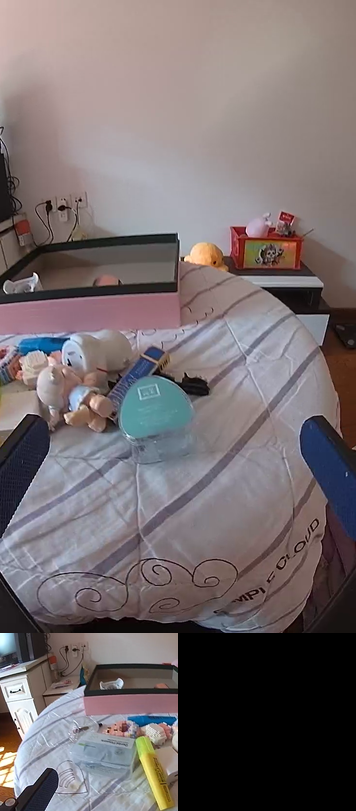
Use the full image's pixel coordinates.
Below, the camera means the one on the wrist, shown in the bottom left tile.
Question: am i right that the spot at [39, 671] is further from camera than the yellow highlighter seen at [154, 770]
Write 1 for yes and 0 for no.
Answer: 1

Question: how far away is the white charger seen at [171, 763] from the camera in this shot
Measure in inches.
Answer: 6.9 in

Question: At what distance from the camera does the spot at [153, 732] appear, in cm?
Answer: 23.3 cm

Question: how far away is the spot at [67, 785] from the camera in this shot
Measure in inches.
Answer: 7.7 in

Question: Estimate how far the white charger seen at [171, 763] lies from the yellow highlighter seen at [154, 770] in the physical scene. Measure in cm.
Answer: 3.4 cm

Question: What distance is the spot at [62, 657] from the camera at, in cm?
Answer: 142.3 cm

